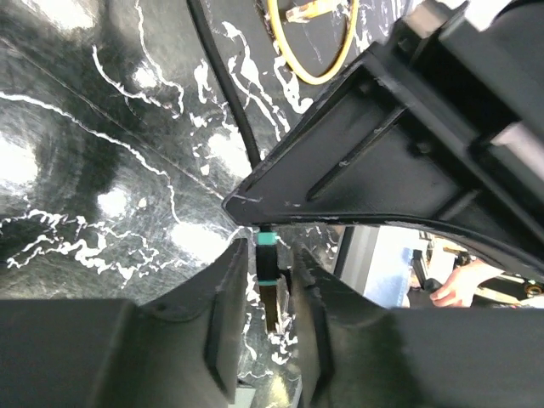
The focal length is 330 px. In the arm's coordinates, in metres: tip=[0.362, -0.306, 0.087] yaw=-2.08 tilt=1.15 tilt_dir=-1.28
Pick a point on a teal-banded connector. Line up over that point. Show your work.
Teal-banded connector: pixel (267, 248)
Where the gripper would land: (162, 228)
Offset right in the image ≈ -0.008 m, after correcting for the viewing angle (in raw pixels, the point is right of the landing spot)
Offset up in the image ≈ 0.004 m
Image right, in the arm's axes = (cos(yaw), sin(yaw)) = (cos(-2.08), sin(-2.08)) = (-0.487, -0.873)
Image up, in the arm's axes = (-sin(yaw), cos(yaw)) = (0.873, -0.487)
Move = offset right × image right + offset up × image up = -0.008 × (-0.487, -0.873) + 0.004 × (0.873, -0.487) = (0.007, 0.005) m
New position = tip + move = (0.362, -0.306) + (0.007, 0.005) = (0.369, -0.301) m
Distance to move = √(0.007² + 0.005²) = 0.009 m
Lined up before the move (within 0.02 m)? 0.009 < 0.02, so yes
